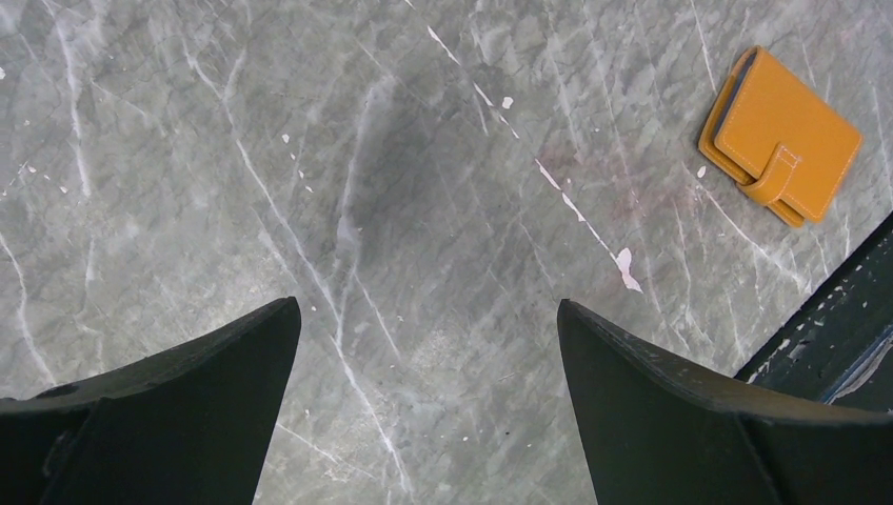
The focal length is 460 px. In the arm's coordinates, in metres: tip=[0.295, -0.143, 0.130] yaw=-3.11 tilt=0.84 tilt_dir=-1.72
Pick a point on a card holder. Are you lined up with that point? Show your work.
Card holder: at (779, 141)
Spot straight below the gripper: (395, 271)
Offset right in the picture ≈ 0.246 m
Offset up in the picture ≈ 0.082 m
Picture right, in the arm's axes = (cos(yaw), sin(yaw)) = (cos(-3.11), sin(-3.11)) = (-1.000, -0.032)
Picture up, in the arm's axes = (-sin(yaw), cos(yaw)) = (0.032, -1.000)
Move = offset right × picture right + offset up × picture up = 0.246 × (-1.000, -0.032) + 0.082 × (0.032, -1.000) = (-0.243, -0.090) m
New position = tip + move = (0.295, -0.143) + (-0.243, -0.090) = (0.052, -0.233) m
Length of the move = √((-0.243)² + (-0.090)²) = 0.259 m
Lined up (within 0.02 m)? 0.259 ≥ 0.02, so no
